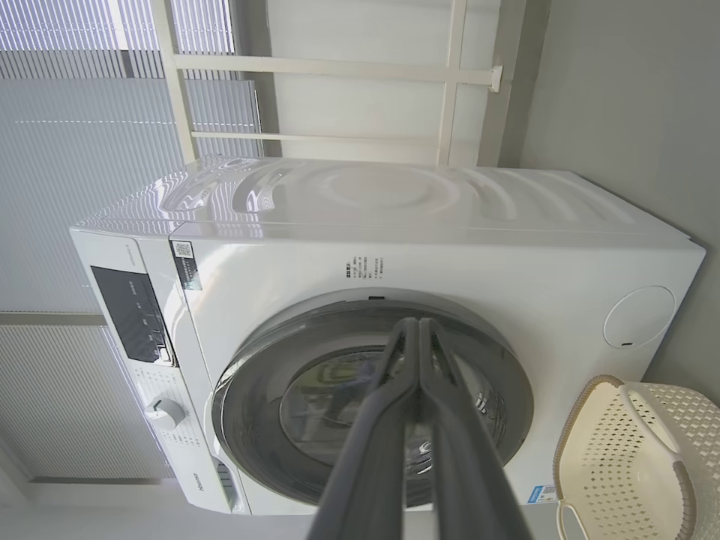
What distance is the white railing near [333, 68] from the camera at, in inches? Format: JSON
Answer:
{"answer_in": 40.2}
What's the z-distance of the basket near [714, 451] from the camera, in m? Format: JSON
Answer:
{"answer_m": 0.333}
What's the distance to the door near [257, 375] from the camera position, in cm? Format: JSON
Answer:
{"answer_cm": 48.8}
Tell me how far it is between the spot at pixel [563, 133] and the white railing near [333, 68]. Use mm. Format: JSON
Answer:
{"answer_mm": 633}
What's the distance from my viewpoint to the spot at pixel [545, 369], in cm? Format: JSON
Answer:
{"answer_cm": 50.6}
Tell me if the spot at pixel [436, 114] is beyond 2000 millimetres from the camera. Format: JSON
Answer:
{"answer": false}
